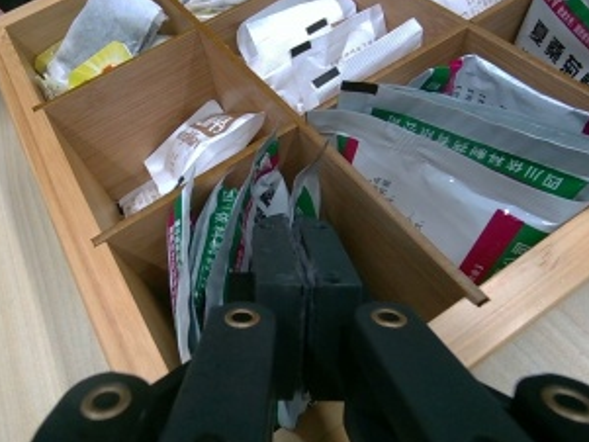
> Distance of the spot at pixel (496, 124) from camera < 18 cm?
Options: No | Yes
Yes
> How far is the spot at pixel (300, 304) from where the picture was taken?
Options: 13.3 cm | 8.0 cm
8.0 cm
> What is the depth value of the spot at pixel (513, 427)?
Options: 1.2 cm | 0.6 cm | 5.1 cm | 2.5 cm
5.1 cm
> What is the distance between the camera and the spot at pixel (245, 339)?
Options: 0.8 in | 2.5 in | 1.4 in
2.5 in
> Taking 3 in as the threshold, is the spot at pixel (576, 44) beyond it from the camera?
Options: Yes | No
Yes
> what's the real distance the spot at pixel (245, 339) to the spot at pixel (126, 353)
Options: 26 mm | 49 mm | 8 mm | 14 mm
49 mm
